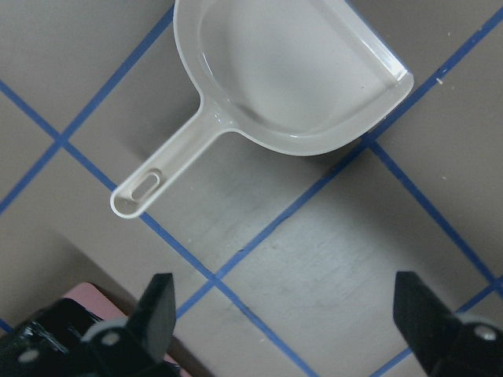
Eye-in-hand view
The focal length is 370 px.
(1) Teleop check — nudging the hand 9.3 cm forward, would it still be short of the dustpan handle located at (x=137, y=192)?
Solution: yes
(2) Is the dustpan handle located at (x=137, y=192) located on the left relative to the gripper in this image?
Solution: yes
